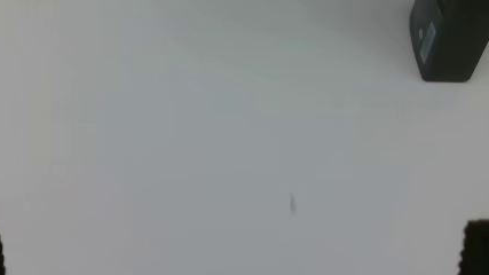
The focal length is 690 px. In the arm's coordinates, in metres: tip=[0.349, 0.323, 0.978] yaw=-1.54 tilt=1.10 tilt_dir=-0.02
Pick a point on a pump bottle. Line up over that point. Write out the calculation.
Pump bottle: pixel (464, 5)
Going straight down, the gripper lands: below the image
Gap right in the image ≈ 0.167 m
Gap up in the image ≈ 0.245 m
Image right, in the arm's axes = (cos(yaw), sin(yaw)) = (cos(-1.54), sin(-1.54)) = (0.031, -1.000)
Image up, in the arm's axes = (-sin(yaw), cos(yaw)) = (1.000, 0.031)
Move = gap right · image right + gap up · image up = 0.167 · (0.031, -1.000) + 0.245 · (1.000, 0.031) = (0.250, -0.159) m
New position = tip + move = (0.349, 0.323) + (0.250, -0.159) = (0.599, 0.164) m
Distance to move = √(0.250² + (-0.159)²) = 0.296 m
Lined up already (within 0.02 m)? 0.296 ≥ 0.02, so no
